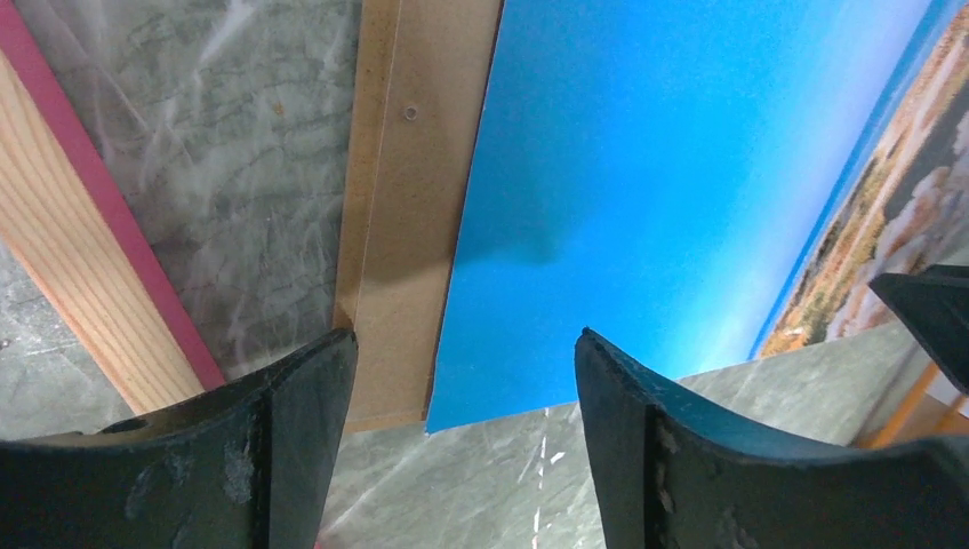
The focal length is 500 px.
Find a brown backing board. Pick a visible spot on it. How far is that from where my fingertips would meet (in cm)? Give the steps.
Where the fingertips would meet: pixel (463, 335), depth ≈ 14.9 cm
Brown backing board: pixel (425, 37), depth ≈ 11.8 cm
Ahead = object depth - fingertip depth = 11.8 - 14.9 = -3.1 cm
Right of the fingertips ≈ -0.8 cm
Down from the fingertips ≈ -7.5 cm
Total distance = √(ahead² + right² + down²) = √((-3.1)² + (-0.8)² + (-7.5)²) = 8.2 cm
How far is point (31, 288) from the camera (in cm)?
10.9
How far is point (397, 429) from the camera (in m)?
0.185
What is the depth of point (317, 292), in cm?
14.2
